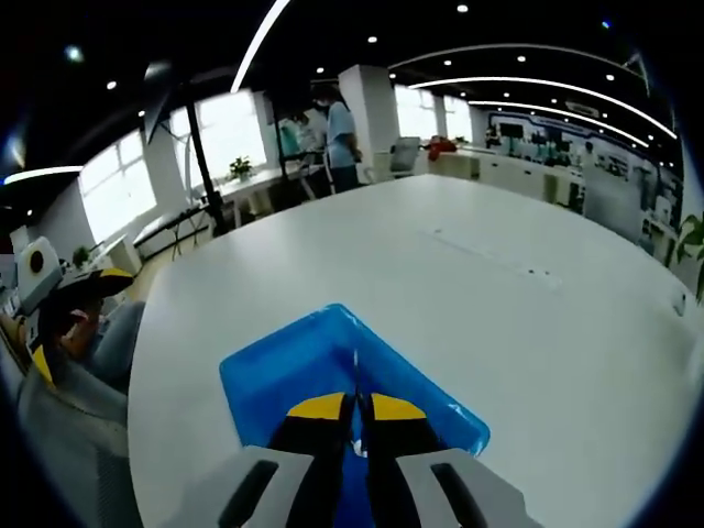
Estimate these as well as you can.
**Question:** What's the range from the camera to the surface at (377, 308)? (in inches)
**Answer:** Roughly 10.8 inches

**Question:** Which of the two, the surface at (309, 89) or the surface at (319, 393), is further from the camera?
**Answer:** The surface at (309, 89)

**Question:** Which lies at the greater depth: the container seen at (285, 363) or the surface at (254, 326)?
**Answer:** The surface at (254, 326)

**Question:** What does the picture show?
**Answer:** A fisheye view of a gripper reaching over a table in a bright office, with people and desks in the background.

**Question:** What's the range from the camera to the surface at (175, 305)? (in inches)
**Answer:** Roughly 13.1 inches

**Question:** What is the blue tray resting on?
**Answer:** The blue tray is on the white table.

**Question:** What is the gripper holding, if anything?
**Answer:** Possibly a thin, pointed object between its fingertips.

